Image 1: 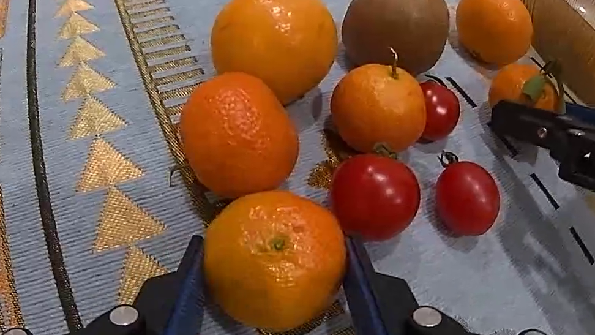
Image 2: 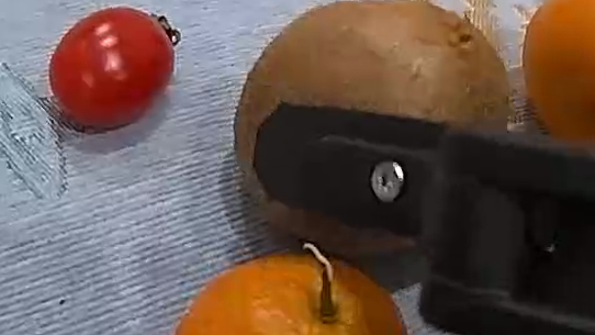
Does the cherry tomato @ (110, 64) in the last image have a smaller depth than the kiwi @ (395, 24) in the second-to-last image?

Yes

